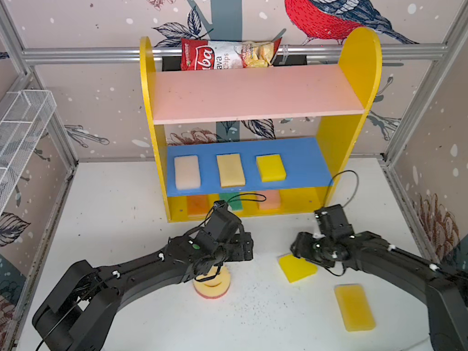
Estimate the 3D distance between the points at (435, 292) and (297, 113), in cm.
45.1
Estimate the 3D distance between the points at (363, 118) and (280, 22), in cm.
36.1
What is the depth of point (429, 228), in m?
1.06
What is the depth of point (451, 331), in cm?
44.9
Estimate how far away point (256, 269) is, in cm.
95.7
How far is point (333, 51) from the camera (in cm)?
92.8
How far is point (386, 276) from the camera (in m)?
0.59
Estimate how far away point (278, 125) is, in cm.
118.0
